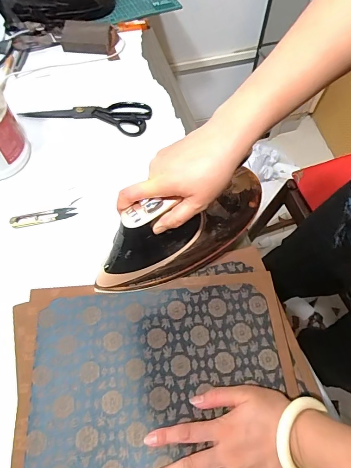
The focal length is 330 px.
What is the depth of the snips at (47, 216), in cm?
55.6
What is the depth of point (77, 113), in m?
0.67
